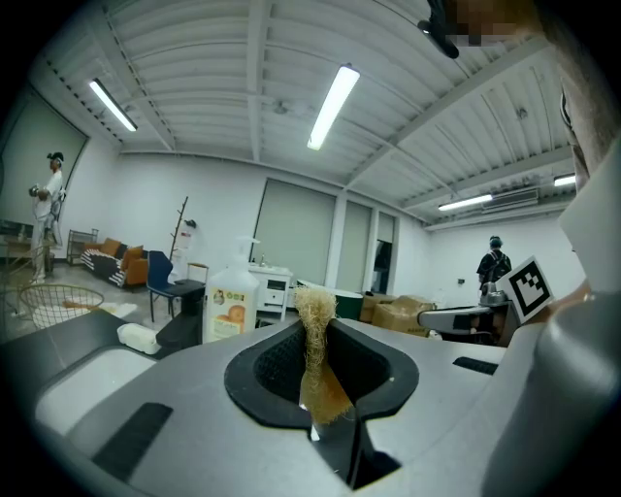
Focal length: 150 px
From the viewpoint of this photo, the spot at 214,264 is 2.3 metres away.
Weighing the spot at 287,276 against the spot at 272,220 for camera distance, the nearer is the spot at 287,276.
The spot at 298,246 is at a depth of 3.0 metres.
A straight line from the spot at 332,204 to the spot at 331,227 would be 0.5 metres long.
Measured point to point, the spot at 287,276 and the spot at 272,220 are 1.2 metres apart.
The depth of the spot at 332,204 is 3.3 metres.
